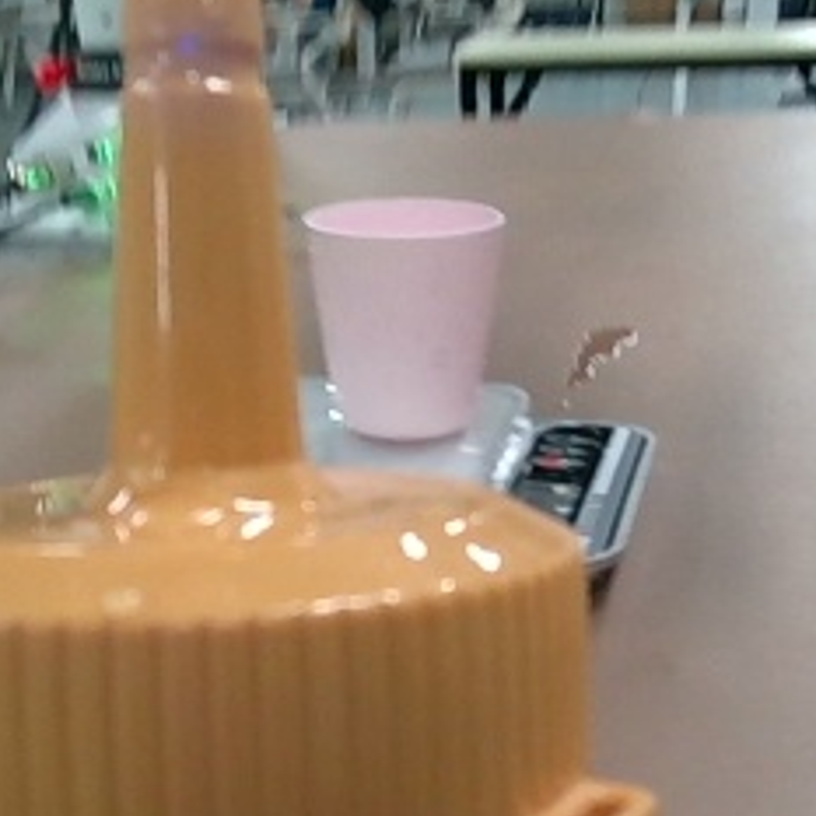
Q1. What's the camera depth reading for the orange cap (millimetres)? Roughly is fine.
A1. 73 mm

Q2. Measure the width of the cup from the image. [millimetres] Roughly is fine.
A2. 66 mm

